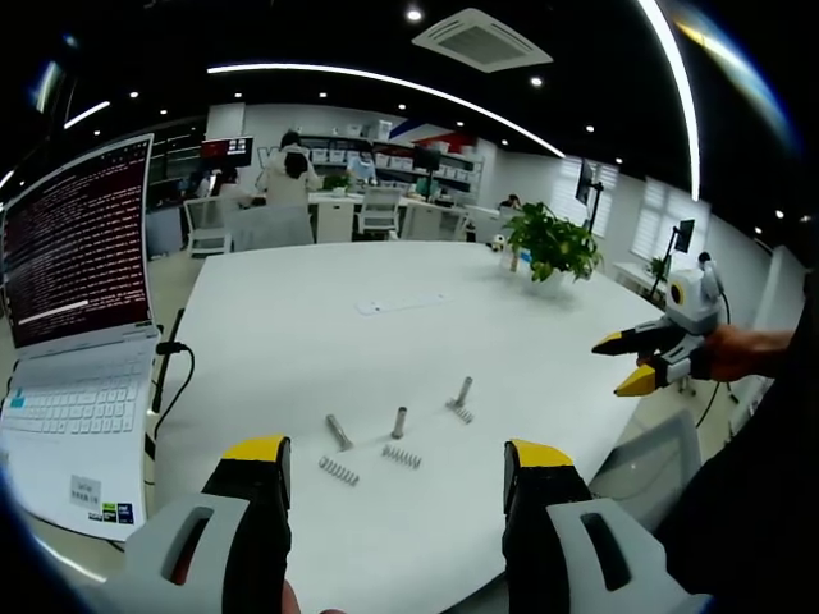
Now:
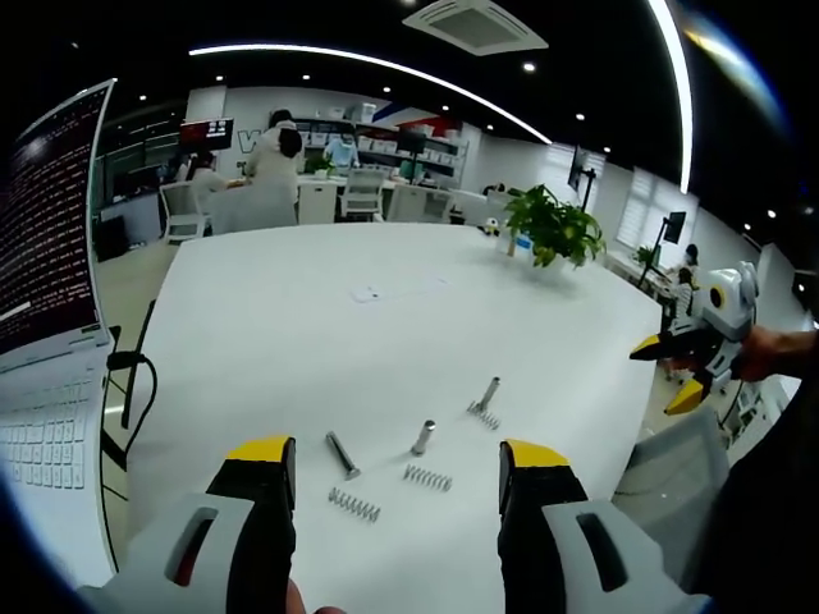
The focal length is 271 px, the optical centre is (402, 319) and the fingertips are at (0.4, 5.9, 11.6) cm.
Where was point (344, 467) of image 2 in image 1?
[339, 442]
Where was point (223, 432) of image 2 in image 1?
[240, 415]
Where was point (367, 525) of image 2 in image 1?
[349, 489]
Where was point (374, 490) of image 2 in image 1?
[358, 462]
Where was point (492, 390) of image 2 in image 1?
[465, 388]
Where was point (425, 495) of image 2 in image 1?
[400, 470]
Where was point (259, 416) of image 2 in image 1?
[270, 403]
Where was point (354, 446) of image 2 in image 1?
[349, 426]
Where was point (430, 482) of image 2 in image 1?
[404, 460]
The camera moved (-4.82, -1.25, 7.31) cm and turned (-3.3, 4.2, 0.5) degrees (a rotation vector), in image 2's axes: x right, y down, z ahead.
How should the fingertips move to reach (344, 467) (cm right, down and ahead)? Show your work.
Match in image 1: (339, 442)
Lens distortion: too large to triangulate
Depth by eye ≈ 25.7 cm
Right of the camera ≈ -6.2 cm
Down from the camera ≈ 16.0 cm
From the fingertips = (right, down, depth) - fingertips = (-6.2, 16.0, 25.7) - (0.4, 5.9, 11.6) = (-6.6, 10.1, 14.1) cm
Between the fingers? no
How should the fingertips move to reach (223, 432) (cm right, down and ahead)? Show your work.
Match in image 1: (240, 415)
Lens distortion: too large to triangulate
Depth by eye ≈ 25.0 cm
Right of the camera ≈ -21.3 cm
Down from the camera ≈ 13.5 cm
From the fingertips = (right, down, depth) - fingertips = (-21.3, 13.5, 25.0) - (0.4, 5.9, 11.6) = (-21.7, 7.6, 13.4) cm
Between the fingers? no
